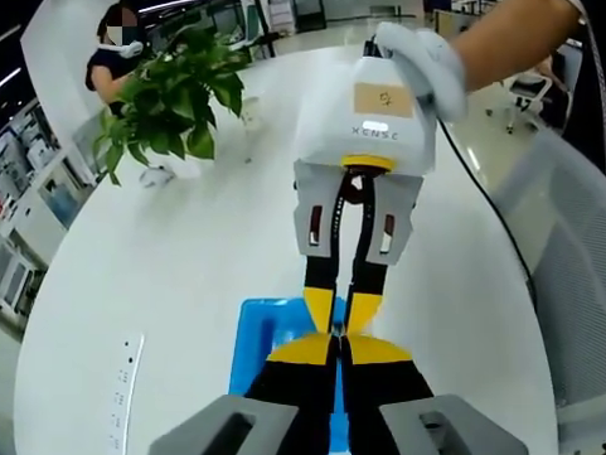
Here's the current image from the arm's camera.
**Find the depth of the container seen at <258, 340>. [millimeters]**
310 mm

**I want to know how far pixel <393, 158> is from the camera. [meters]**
0.105 m

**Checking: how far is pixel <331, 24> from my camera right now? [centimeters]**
476.4 cm

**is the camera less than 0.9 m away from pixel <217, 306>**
yes

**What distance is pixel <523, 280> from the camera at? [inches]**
10.6 in

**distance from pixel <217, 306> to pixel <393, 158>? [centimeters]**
34.4 cm

